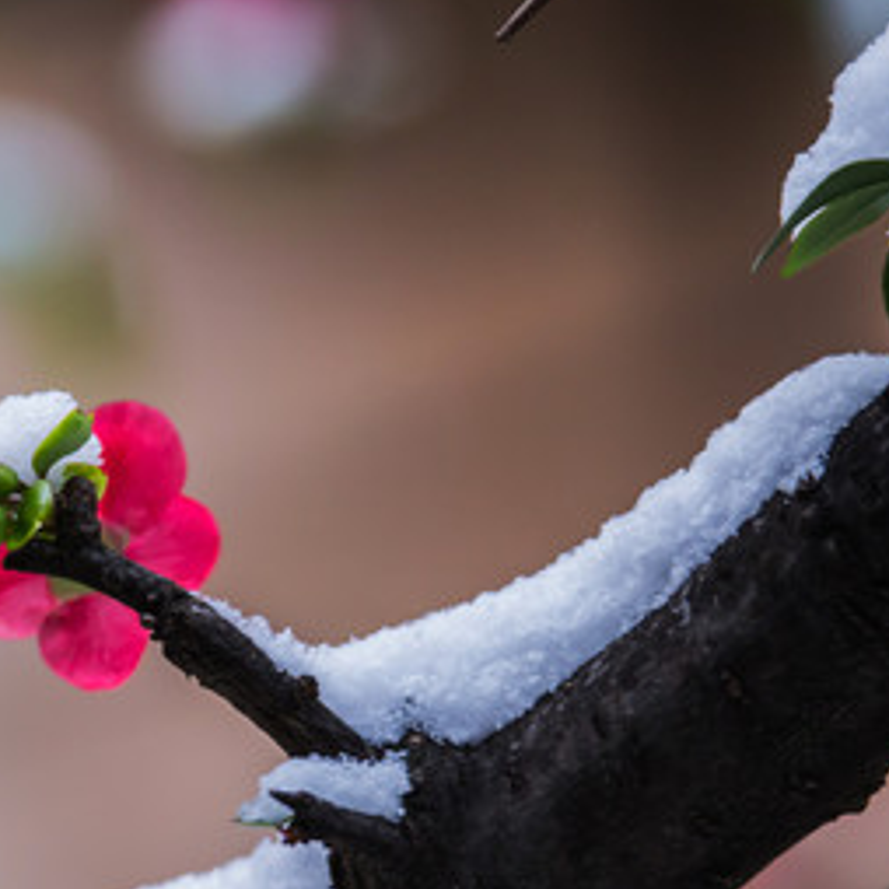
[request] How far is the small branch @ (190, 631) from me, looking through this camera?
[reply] 39.9 cm
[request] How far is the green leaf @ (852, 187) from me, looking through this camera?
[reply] 40.3 cm
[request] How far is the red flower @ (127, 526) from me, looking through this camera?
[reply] 44.9 cm
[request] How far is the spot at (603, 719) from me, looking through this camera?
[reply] 39.4 cm
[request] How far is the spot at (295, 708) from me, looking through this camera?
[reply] 40.6 cm
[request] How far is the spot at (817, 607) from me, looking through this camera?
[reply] 37.6 cm
